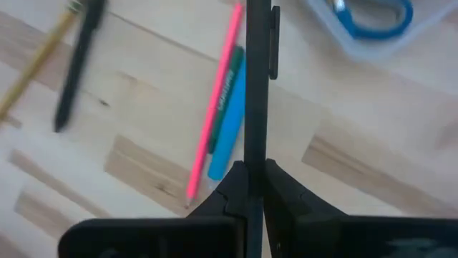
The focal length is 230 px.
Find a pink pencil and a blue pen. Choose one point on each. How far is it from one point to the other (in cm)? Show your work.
Pink pencil: pixel (236, 18), depth ≈ 18.1 cm
Blue pen: pixel (232, 119), depth ≈ 17.9 cm
Gap in the image plane ≈ 7.8 cm
Depth gap = 18.1 - 17.9 = 0.2 cm
Total distance = sqrt(gap in the image plane^2 + depth gap^2) = sqrt(7.8^2 + 0.2^2) = 7.8 cm
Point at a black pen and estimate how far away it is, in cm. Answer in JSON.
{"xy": [70, 85], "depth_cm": 21.1}
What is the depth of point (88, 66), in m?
0.212
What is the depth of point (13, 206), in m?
0.234
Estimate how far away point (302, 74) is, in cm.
17.8
